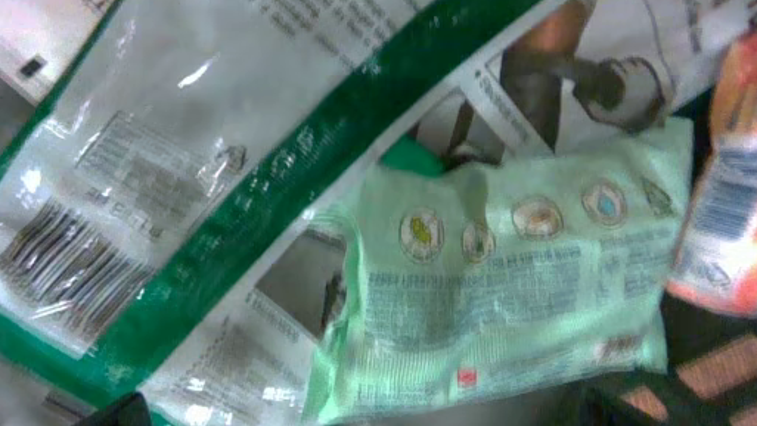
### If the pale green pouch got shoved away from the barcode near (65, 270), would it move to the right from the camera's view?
Yes.

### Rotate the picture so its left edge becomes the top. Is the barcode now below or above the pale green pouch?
Above.

